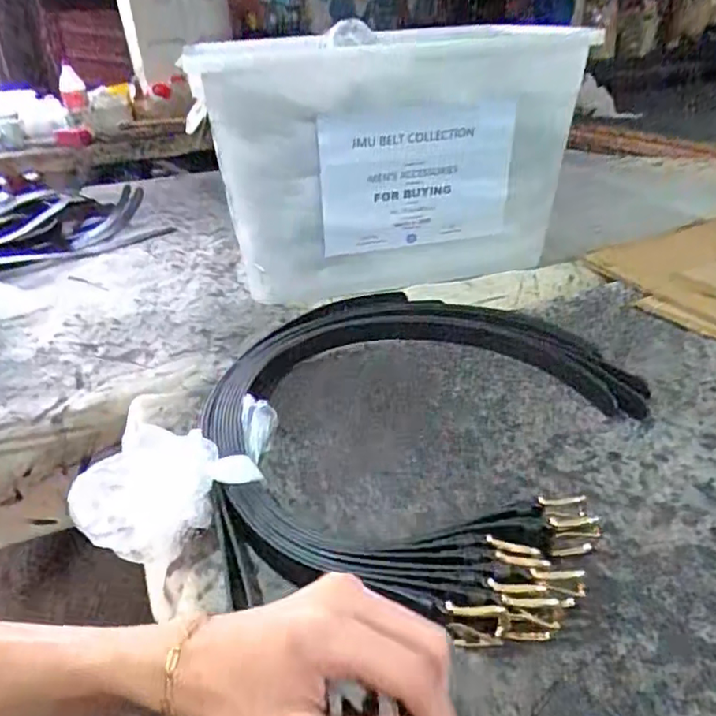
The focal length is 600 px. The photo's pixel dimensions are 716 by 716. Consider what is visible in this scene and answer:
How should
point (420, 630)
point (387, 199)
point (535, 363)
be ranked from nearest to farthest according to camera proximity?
point (420, 630)
point (535, 363)
point (387, 199)

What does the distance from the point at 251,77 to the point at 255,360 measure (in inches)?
14.39

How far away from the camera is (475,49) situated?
0.848 meters

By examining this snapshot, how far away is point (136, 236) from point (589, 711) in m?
1.282

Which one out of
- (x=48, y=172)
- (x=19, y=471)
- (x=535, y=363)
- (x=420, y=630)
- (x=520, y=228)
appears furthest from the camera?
(x=48, y=172)

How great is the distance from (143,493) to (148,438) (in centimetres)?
5.3

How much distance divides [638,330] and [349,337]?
400 millimetres

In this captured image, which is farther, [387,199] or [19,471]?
[387,199]

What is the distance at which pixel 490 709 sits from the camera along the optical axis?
386mm

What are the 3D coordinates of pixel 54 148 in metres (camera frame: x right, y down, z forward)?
(-1.226, -0.844, 2.418)

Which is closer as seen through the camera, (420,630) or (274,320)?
(420,630)

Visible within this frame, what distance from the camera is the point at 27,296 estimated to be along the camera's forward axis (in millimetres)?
976

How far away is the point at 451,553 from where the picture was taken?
0.453m

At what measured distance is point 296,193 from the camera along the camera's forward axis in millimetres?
871

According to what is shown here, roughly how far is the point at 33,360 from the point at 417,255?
1.931 ft

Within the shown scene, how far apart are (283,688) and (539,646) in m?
0.256

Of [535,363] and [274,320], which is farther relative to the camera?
[274,320]

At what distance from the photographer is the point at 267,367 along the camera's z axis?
0.751 meters

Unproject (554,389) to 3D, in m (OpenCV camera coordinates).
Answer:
(0.231, 0.037, 0.705)

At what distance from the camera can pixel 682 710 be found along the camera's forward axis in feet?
1.255

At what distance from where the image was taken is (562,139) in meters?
0.983

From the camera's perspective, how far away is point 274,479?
1.888 feet

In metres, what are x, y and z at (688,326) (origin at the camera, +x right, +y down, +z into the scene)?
(0.462, -0.045, 0.840)
